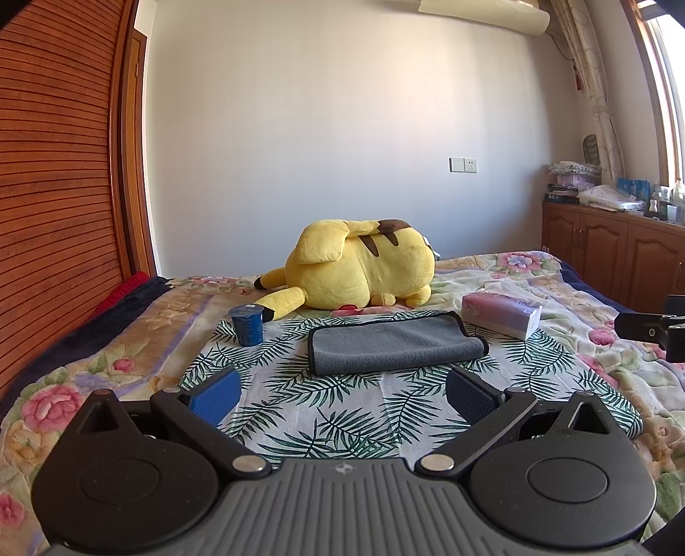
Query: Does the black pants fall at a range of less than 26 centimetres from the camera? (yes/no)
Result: can't see any black pants
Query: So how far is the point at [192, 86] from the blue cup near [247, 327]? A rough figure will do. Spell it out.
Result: one hundred seventy-two centimetres
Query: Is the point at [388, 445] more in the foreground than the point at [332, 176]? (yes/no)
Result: yes
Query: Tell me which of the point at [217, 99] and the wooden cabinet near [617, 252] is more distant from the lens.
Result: the point at [217, 99]
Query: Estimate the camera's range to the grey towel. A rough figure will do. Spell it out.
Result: fifty-three centimetres
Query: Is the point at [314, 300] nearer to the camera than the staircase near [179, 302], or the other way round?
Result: not in the image
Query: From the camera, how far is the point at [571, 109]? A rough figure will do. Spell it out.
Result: one hundred forty-six centimetres
